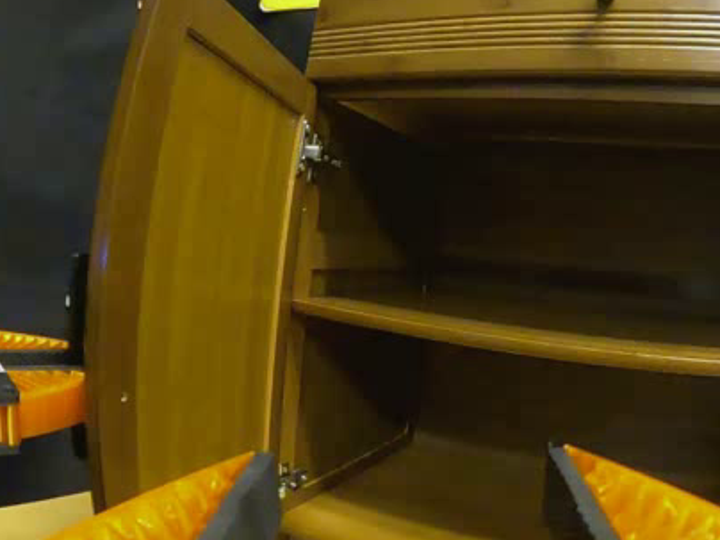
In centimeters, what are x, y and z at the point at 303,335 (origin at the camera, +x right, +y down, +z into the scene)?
(-5.7, 7.6, 57.1)

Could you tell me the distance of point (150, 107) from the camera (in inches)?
12.75

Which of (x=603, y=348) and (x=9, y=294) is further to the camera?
(x=9, y=294)

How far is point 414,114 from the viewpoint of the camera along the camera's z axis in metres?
0.570

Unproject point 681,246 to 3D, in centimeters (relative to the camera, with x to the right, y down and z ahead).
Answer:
(43.5, -2.5, 68.9)

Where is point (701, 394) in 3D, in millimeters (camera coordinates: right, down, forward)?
(465, 213, 678)

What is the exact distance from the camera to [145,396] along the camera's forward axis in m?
0.354

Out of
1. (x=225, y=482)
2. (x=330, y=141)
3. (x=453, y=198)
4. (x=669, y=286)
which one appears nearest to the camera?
(x=225, y=482)

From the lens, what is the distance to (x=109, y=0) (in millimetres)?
951

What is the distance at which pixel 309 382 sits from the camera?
0.591 m

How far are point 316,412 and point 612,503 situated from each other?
1.714 ft

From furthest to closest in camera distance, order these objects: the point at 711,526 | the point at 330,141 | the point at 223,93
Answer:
1. the point at 330,141
2. the point at 223,93
3. the point at 711,526

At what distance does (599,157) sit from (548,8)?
395 mm

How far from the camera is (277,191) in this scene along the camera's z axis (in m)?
0.493

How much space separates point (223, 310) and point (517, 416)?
545 millimetres

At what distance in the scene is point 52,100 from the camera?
0.886 m

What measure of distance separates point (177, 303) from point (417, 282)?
18.78 inches

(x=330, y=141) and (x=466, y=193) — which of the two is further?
(x=466, y=193)

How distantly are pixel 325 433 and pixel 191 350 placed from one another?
0.940 ft

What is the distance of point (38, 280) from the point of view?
2.978 ft

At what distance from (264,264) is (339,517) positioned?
1.148 feet

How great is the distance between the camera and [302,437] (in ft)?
1.943

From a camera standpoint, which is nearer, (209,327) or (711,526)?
(711,526)
